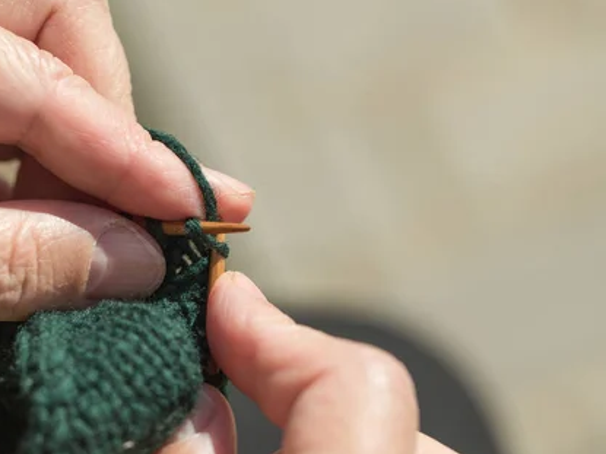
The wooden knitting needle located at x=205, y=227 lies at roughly 8.6 inches from the camera.
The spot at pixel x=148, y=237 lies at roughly 8.9 inches from the camera.
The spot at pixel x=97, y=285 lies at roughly 8.8 inches from the camera.
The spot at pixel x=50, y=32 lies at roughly 10.1 inches from the camera.
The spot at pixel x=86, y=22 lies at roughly 10.0 inches from the camera.
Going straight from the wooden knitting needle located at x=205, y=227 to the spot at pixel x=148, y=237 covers 0.5 inches.
